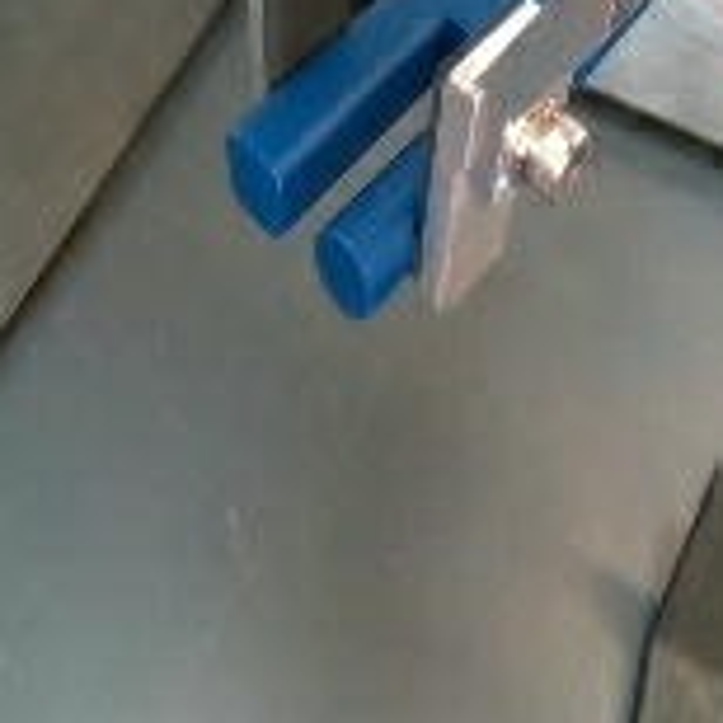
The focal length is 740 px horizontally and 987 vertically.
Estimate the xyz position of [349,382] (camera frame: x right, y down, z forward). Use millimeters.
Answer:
(-4, 5, 238)

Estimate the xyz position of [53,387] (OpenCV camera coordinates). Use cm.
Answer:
(-9.8, 0.6, 23.0)

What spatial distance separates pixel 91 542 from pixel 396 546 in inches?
3.49

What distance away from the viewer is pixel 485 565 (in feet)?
0.712

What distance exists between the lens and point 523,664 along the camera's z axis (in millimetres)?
207

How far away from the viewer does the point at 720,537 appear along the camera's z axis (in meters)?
0.195

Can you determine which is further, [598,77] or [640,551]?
[598,77]

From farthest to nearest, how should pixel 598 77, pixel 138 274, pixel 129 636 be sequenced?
pixel 598 77
pixel 138 274
pixel 129 636

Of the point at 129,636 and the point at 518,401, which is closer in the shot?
the point at 129,636

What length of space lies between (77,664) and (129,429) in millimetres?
54

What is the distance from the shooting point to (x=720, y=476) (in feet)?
0.632

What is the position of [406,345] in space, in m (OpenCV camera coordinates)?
(0.015, -0.004, 0.245)

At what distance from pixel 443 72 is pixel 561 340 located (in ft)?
0.489

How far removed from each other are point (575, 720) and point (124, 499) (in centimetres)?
13.5

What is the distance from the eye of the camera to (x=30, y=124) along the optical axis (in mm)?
235

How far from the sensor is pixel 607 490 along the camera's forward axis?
23.0 centimetres

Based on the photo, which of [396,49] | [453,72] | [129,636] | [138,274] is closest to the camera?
[453,72]

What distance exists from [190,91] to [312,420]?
11.9 cm

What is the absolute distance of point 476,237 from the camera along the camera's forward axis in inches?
5.16

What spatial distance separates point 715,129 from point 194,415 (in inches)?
8.07

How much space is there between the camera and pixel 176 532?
0.214m

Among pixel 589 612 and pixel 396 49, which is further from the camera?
pixel 589 612

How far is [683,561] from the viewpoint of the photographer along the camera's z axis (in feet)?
0.652
